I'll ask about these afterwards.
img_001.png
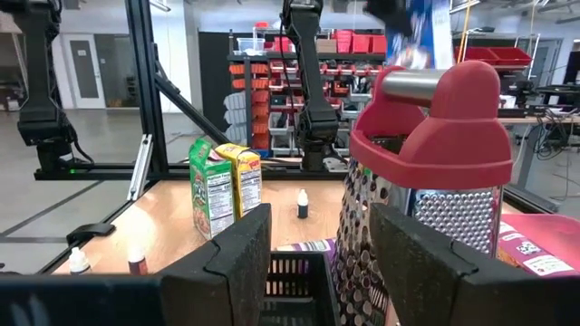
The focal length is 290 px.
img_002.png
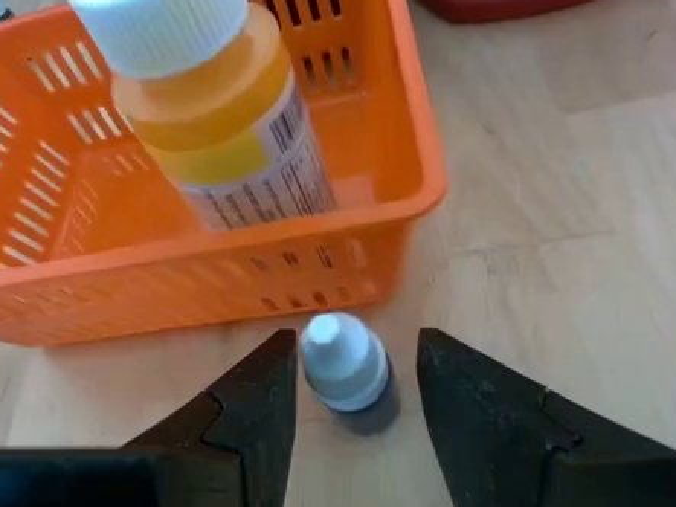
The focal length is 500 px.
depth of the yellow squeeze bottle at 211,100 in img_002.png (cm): 8.4
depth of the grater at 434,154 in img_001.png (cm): 16.4
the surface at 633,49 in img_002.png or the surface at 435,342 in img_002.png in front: surface at 435,342 in img_002.png
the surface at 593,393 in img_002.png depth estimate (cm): 12.1
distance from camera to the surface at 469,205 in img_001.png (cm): 17.5
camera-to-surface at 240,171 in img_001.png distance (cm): 42.7
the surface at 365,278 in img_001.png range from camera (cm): 21.2
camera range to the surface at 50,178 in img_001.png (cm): 66.7
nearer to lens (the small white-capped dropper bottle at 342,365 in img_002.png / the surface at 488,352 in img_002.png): small white-capped dropper bottle at 342,365 in img_002.png
